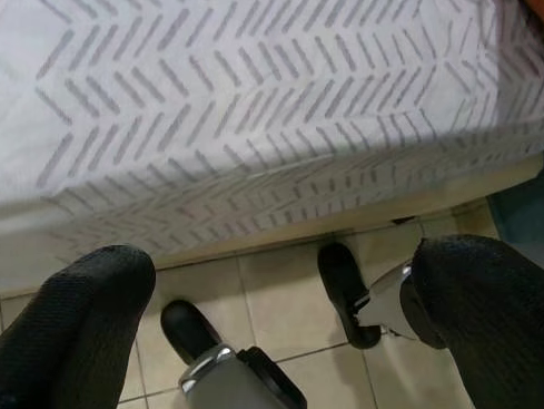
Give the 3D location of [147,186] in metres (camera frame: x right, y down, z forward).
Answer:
(-0.089, -0.012, 0.321)

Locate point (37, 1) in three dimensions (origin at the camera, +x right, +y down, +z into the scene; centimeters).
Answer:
(-15.9, -13.7, 30.3)

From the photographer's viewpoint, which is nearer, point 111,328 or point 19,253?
point 111,328

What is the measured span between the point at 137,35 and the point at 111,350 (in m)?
0.287

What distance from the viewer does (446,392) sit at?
787mm

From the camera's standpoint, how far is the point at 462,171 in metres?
0.501

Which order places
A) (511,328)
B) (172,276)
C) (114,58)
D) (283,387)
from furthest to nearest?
(172,276)
(283,387)
(114,58)
(511,328)

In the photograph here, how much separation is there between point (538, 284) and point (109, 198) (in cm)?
29.2

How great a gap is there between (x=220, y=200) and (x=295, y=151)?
0.076m

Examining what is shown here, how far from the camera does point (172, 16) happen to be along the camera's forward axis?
32.7 centimetres

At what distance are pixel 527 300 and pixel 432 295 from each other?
27mm

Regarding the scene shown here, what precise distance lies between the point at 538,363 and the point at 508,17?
42.7cm

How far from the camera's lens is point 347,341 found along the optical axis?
0.754 m

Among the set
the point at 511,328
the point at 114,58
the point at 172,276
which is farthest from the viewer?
the point at 172,276

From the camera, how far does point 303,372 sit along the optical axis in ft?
2.374

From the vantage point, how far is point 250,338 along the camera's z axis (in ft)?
2.336

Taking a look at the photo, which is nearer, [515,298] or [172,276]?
[515,298]

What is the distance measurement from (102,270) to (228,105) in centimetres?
26.1

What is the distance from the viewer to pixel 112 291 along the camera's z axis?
0.078 meters

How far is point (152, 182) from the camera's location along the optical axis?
12.59 inches

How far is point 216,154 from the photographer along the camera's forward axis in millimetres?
327

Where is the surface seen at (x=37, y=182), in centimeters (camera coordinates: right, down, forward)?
(-15.4, -1.5, 29.2)

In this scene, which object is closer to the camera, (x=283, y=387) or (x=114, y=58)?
(x=114, y=58)
